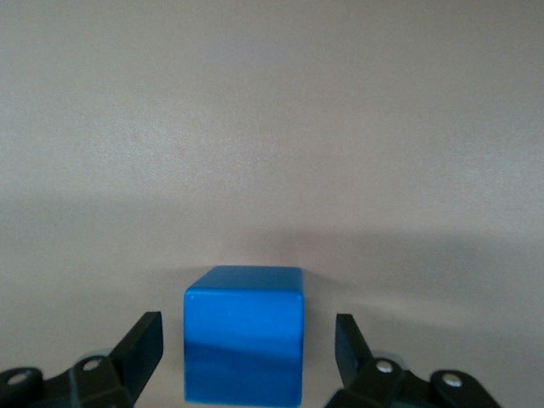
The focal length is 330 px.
Q1. The blue block at (244, 332) closer than 1cm to the fingertips?
A1. no

